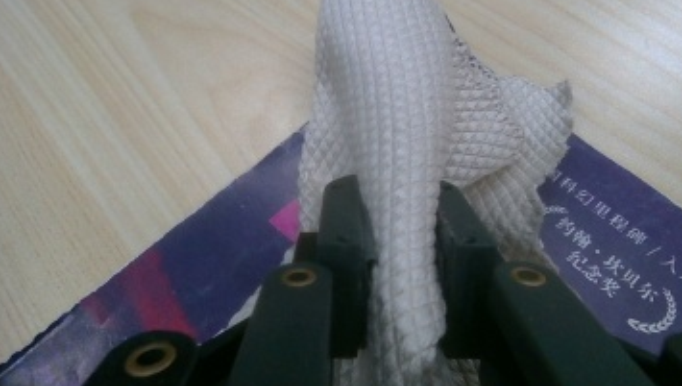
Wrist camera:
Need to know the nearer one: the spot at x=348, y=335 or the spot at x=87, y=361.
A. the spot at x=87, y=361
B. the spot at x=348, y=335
B.

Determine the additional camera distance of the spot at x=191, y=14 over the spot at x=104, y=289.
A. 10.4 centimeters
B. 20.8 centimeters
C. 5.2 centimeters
C.

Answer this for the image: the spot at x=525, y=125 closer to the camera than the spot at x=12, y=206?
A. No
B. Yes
B.

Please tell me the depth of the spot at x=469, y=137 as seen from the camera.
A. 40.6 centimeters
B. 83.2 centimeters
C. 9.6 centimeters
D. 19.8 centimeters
C.

